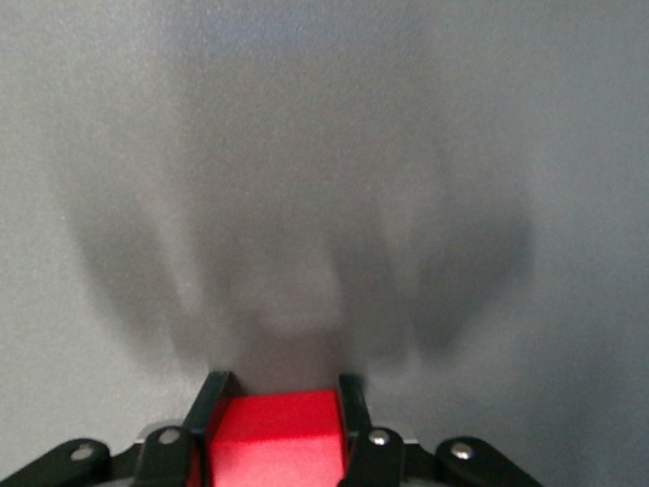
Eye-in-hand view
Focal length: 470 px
| the red cube depth (from camera) | 0.12 metres |
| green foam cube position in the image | No green foam cube in this image |
| Distance (the spot at 242,5, the spot at 490,344) | 0.13 metres |
| distance from camera to the spot at 28,482 | 0.10 metres |
